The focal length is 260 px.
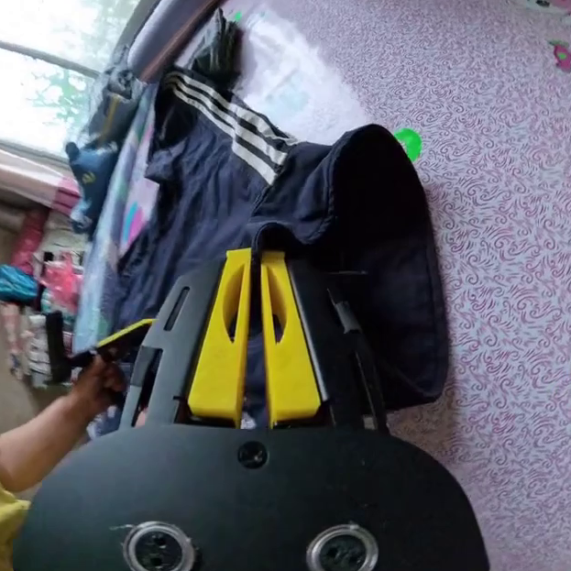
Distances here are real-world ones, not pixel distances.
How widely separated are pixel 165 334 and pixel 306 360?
44mm

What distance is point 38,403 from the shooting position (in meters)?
1.806

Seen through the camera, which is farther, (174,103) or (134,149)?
(134,149)

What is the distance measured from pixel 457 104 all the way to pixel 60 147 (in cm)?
304.4

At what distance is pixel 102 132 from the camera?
1.034 metres

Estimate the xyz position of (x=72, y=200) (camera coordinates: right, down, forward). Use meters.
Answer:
(-2.062, -0.784, 1.889)

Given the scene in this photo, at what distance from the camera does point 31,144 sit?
1.479 m

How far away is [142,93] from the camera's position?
1014 mm

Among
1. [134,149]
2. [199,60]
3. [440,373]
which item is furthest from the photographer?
[134,149]

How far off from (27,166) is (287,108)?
9.290ft

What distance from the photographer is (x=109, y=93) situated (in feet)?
2.863

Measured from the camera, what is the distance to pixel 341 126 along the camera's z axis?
0.779ft

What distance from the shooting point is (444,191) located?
0.167 metres

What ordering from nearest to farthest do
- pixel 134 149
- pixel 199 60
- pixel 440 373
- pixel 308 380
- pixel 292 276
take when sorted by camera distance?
1. pixel 308 380
2. pixel 292 276
3. pixel 440 373
4. pixel 199 60
5. pixel 134 149

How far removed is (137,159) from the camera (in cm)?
91.9

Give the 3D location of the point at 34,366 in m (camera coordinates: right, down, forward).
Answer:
(-1.832, 0.682, 1.320)

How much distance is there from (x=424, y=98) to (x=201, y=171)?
13.59 inches

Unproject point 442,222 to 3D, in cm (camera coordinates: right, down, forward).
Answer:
(11.5, -4.2, 16.7)

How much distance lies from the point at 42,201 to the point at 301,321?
3011mm

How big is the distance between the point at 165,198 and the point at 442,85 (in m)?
0.497

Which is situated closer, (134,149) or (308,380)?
(308,380)

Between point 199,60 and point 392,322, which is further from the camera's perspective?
point 199,60

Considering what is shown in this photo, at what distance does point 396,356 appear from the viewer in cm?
17.0
